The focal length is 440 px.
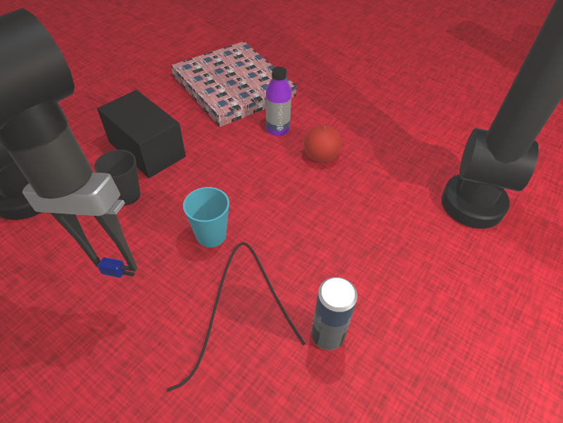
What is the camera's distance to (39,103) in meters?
0.46

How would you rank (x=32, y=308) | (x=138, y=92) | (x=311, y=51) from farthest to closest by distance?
1. (x=311, y=51)
2. (x=138, y=92)
3. (x=32, y=308)

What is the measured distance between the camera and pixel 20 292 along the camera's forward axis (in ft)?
2.41

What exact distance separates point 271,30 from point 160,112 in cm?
56.1

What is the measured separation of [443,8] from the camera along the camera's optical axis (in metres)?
1.42

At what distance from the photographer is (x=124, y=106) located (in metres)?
0.91

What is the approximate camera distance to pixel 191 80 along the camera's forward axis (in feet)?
3.52

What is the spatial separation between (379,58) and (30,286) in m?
1.00

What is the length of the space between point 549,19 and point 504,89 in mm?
610

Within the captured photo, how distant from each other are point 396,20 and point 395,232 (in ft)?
2.69

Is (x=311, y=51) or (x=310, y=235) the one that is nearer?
(x=310, y=235)

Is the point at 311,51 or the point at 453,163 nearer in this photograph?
the point at 453,163

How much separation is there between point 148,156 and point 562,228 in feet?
2.67

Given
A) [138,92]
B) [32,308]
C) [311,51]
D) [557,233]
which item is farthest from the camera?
[311,51]

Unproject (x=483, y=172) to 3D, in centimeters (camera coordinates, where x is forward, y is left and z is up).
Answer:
(75.9, -34.5, 6.7)

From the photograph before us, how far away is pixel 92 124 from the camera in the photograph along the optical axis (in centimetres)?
101.2

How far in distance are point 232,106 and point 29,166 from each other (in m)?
0.58

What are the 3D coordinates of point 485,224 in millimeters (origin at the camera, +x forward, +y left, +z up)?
(831, -382, -24)

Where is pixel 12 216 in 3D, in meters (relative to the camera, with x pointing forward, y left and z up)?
(0.818, 0.496, -0.008)

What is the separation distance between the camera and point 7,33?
0.42m

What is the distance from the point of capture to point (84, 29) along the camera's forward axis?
1275 mm

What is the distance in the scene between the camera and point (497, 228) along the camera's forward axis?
847 millimetres
